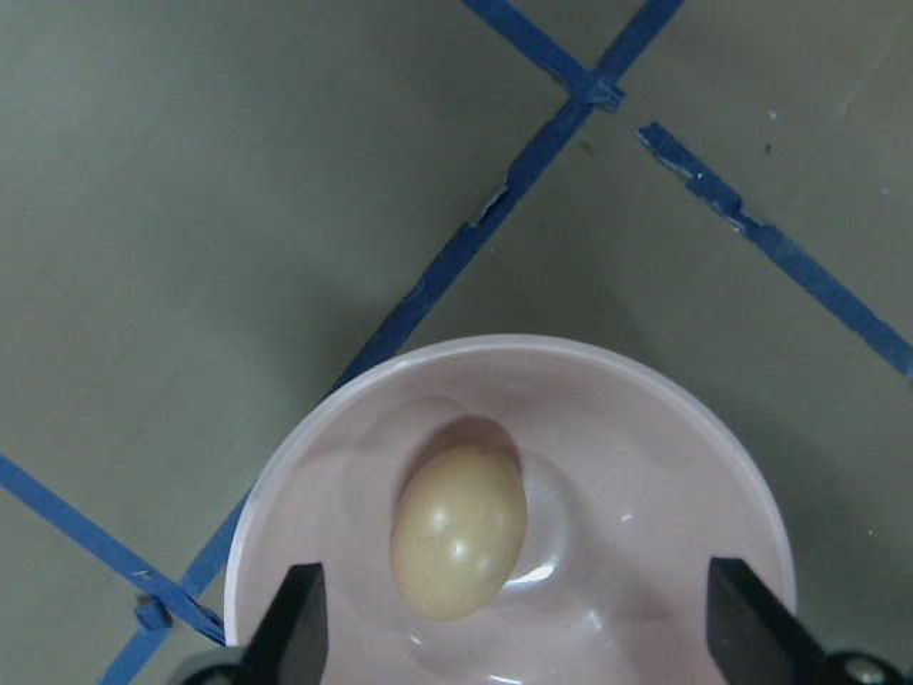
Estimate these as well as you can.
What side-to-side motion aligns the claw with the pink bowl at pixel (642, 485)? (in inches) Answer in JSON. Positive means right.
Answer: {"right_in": 1.9}
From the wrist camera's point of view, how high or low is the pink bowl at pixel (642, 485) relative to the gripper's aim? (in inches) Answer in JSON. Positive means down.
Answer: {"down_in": -0.2}
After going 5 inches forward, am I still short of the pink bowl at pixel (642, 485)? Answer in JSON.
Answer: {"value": false}
